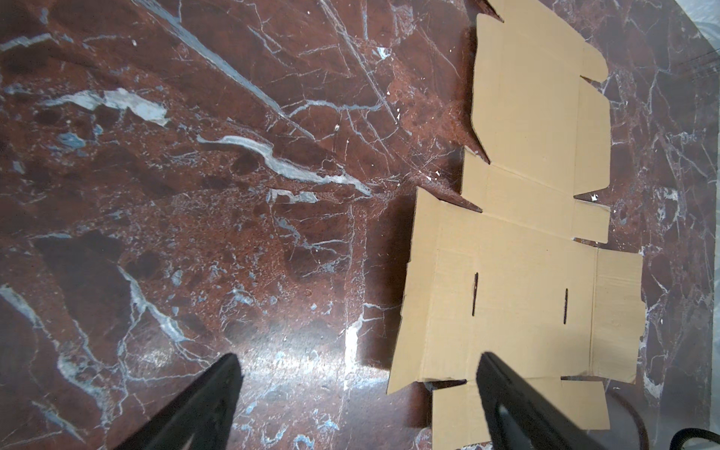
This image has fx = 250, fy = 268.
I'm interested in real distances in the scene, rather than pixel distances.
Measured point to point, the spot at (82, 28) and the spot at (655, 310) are 27.5 in apart.
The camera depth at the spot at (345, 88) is 8.1 in.
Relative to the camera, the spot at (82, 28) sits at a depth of 5.7 in.
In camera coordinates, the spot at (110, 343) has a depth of 5.7 in.
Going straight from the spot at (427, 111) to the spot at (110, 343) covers 10.9 in.
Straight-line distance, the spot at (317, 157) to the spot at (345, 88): 2.4 in.
